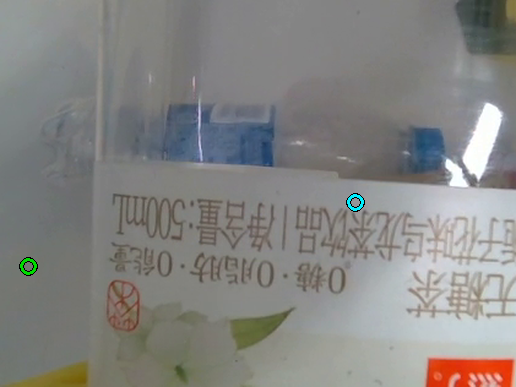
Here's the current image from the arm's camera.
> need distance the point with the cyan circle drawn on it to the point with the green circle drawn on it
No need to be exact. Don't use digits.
two hundred ninety-seven millimetres
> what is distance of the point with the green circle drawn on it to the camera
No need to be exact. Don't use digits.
three hundred seven millimetres
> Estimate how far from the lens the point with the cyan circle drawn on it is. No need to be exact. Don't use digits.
fifty-six millimetres
